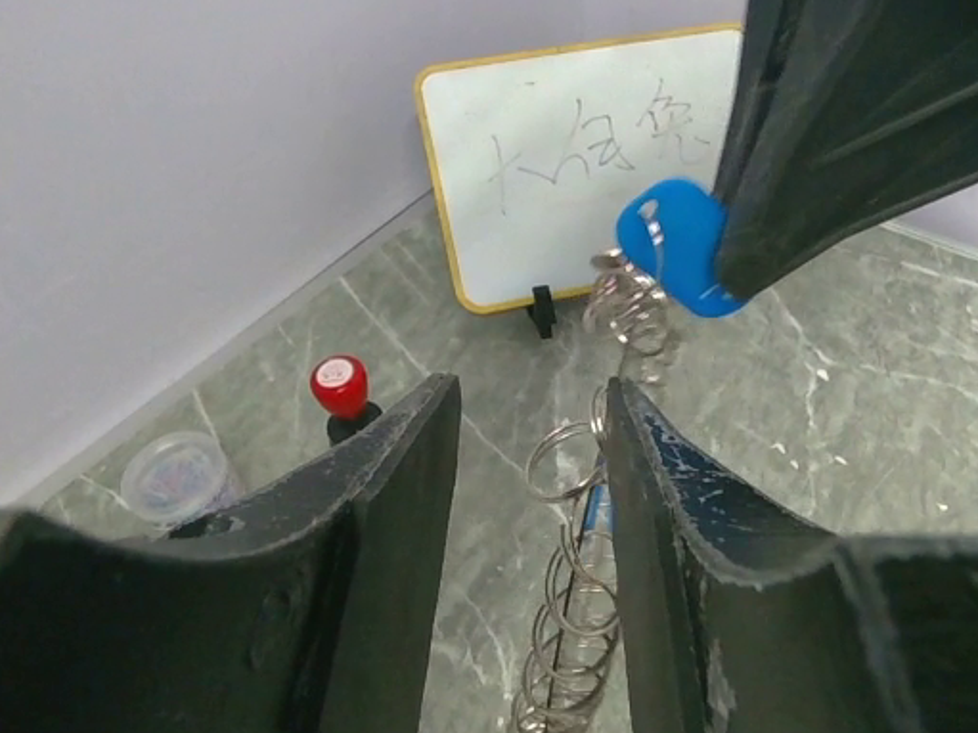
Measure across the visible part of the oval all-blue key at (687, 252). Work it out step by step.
Physical size ≈ 2.1 cm
Endpoints: (659, 282), (726, 214)
Size in pixels = sqrt((726 - 659)^2 + (282 - 214)^2) = 95 px
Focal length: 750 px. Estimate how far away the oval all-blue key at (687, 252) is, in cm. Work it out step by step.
Depth = focal length * physical size / size in pixels = 750 * 2.1 / 95 = 16.6 cm
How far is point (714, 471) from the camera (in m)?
0.096
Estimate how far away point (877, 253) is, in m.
0.654
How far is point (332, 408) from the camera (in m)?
0.480
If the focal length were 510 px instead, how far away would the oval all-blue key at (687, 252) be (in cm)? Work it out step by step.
Depth = focal length * physical size / size in pixels = 510 * 2.1 / 95 = 11.3 cm
